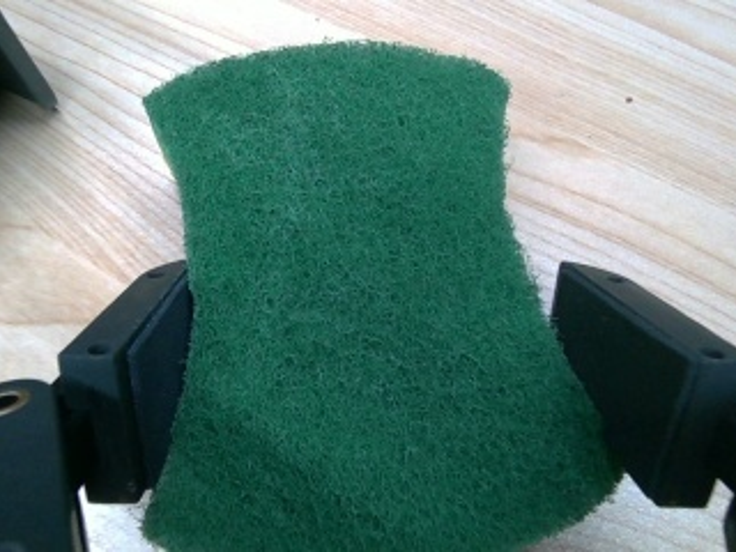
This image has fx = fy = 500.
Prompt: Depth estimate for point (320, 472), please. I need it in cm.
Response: 7 cm

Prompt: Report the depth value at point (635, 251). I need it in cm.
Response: 13 cm

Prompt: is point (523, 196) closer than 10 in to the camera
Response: yes

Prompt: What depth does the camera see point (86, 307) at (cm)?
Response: 11 cm

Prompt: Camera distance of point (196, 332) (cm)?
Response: 8 cm

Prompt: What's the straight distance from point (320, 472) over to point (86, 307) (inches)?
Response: 3 in

